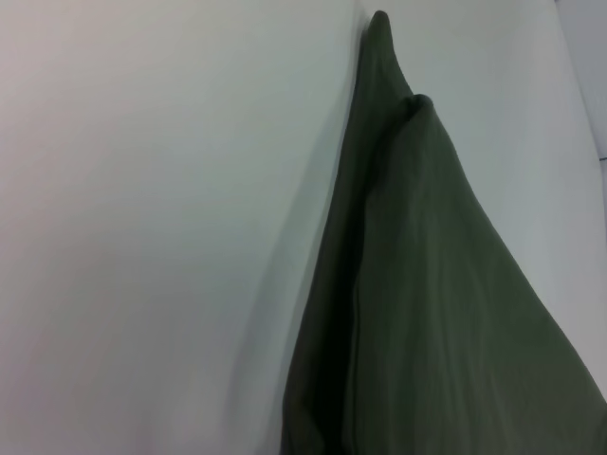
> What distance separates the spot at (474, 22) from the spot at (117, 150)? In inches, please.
~16.3 in.
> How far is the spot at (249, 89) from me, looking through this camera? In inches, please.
~7.9 in.
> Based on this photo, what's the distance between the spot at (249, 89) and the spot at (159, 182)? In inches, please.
~2.4 in.
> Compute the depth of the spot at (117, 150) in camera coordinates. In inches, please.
~5.8 in.
